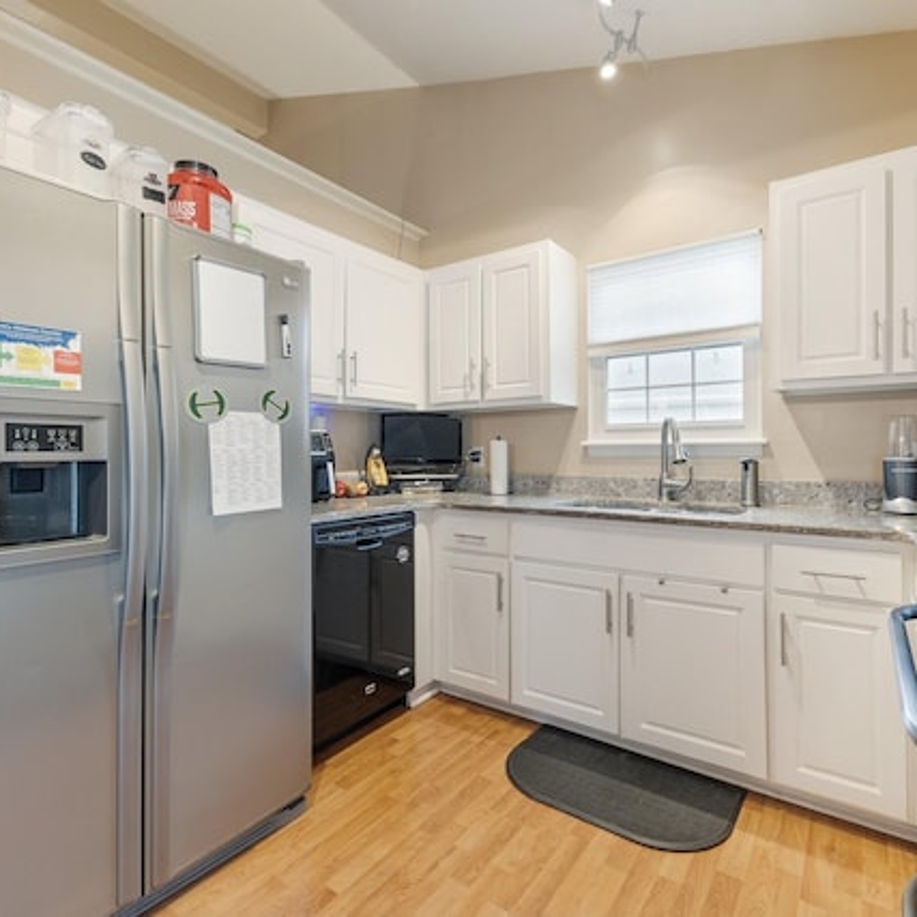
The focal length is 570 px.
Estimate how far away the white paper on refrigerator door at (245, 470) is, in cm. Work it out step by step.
Edge pixels: (245, 412), (245, 513)
Actual size ≈ 30.0 cm
Apparent size = 513 - 412 = 101 px
Depth = focal length × actual size / apparent size = 570 × 30.0 / 101 = 169.3 cm
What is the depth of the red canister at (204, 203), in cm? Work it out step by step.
Edge pixels: (200, 161), (200, 230)
Actual size ≈ 20.5 cm
Apparent size = 230 - 161 = 69 px
Depth = focal length × actual size / apparent size = 570 × 20.5 / 69 = 169.3 cm
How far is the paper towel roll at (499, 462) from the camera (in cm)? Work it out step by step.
Edge pixels: (498, 436), (499, 497)
Actual size ≈ 33.3 cm
Apparent size = √((499 - 498)² + (497 - 436)²) = 61 px
Depth = focal length × actual size / apparent size = 570 × 33.3 / 61 = 311.2 cm
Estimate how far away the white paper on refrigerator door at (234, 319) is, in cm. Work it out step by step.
Edge pixels: (228, 265), (228, 365)
Actual size ≈ 29.0 cm
Apparent size = 365 - 265 = 100 px
Depth = focal length × actual size / apparent size = 570 × 29.0 / 100 = 165.3 cm
